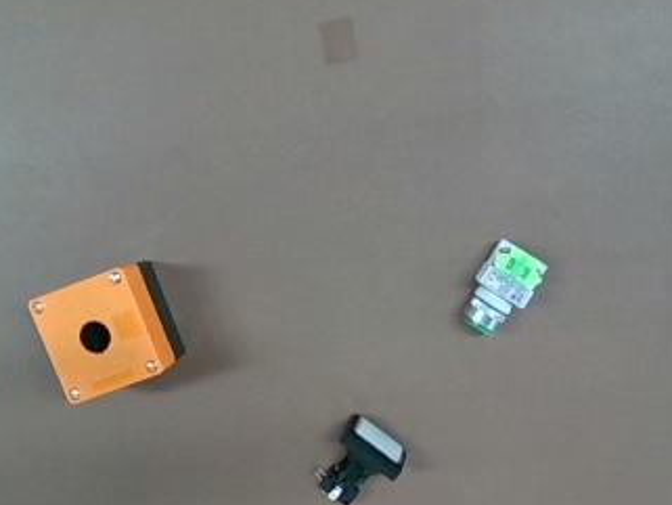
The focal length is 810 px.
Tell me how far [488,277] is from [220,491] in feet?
0.86

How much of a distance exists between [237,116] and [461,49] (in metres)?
0.17

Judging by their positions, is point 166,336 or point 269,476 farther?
point 269,476

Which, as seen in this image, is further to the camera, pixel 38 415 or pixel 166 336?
pixel 38 415

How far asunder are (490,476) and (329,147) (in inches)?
10.78

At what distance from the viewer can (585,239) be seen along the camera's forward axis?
1.916 feet

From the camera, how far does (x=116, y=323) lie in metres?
0.55

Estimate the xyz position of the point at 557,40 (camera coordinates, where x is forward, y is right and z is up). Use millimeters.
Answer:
(574, 155, 147)

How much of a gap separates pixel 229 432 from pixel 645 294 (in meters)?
0.33

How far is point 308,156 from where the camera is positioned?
592mm

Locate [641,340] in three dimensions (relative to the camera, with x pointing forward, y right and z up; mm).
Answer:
(587, 225, -65)

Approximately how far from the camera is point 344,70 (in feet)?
1.92

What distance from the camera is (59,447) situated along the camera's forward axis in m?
0.62

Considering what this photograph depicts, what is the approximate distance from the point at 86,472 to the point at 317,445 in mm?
183

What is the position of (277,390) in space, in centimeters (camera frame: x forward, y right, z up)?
(60.9, -4.4, -10.5)

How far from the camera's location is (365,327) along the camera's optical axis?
1.969 feet

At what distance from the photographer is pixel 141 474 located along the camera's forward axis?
62.2 centimetres

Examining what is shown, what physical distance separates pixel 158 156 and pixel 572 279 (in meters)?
0.31

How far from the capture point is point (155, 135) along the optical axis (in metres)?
0.60

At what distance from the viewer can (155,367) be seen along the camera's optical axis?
1.799 feet
